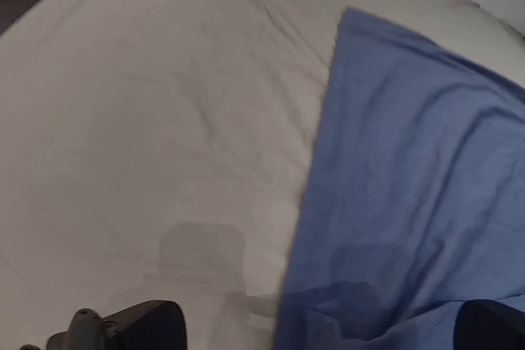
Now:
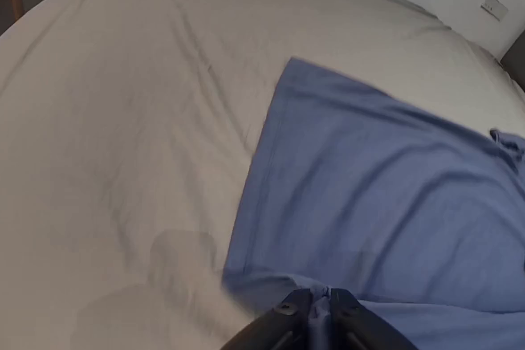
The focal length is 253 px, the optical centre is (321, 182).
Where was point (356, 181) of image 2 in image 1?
[420, 95]
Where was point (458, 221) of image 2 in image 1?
[508, 147]
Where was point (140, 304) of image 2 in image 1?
[222, 176]
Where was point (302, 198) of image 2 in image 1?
[378, 100]
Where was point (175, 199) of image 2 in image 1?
[261, 91]
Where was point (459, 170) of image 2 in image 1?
[503, 108]
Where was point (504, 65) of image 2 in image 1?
out of view
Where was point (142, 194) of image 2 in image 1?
[227, 87]
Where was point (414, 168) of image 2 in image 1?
[466, 96]
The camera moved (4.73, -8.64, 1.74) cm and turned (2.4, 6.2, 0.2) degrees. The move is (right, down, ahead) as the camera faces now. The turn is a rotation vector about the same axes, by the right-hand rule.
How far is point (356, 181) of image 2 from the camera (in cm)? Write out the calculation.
Match in image 1: (420, 95)
Lens distortion: too large to triangulate
Estimated depth ≈ 26.0 cm
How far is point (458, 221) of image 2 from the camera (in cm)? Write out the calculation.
Match in image 1: (508, 147)
Lens distortion: too large to triangulate
Estimated depth ≈ 29.1 cm
